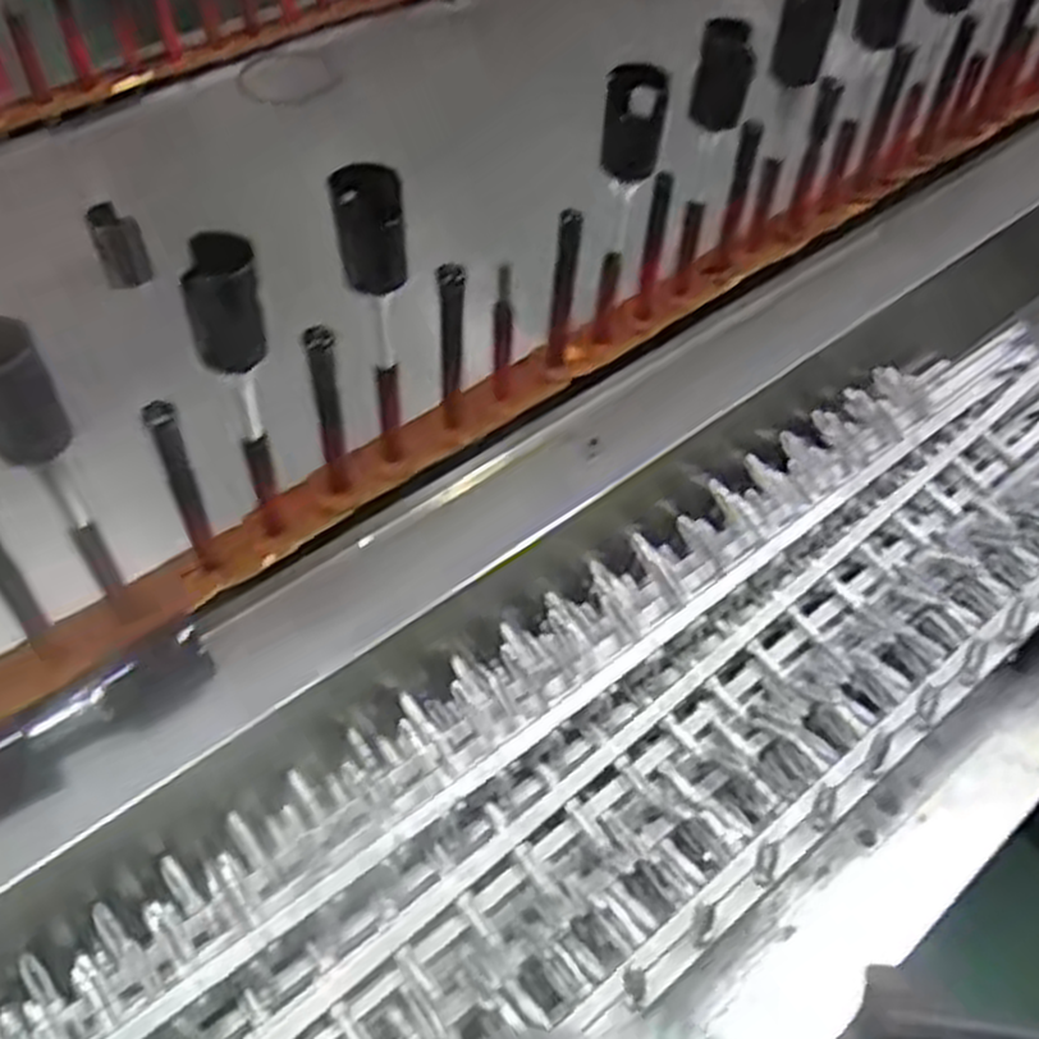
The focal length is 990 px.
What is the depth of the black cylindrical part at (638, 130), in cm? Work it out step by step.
Edges: (640, 62), (628, 184)
True span ≈ 8.4 cm
Apparent span = sqrt((640 - 628)^2 + (184 - 62)^2) = 123 px
Distance = focal length * true span / apparent span = 990 * 8.4 / 123 = 67.6 cm
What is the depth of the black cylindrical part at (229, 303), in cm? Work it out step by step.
Edges: (210, 230), (233, 375)
True span ≈ 8.0 cm
Apparent span = sqrt((233 - 210)^2 + (375 - 230)^2) = 147 px
Distance = focal length * true span / apparent span = 990 * 8.0 / 147 = 53.9 cm
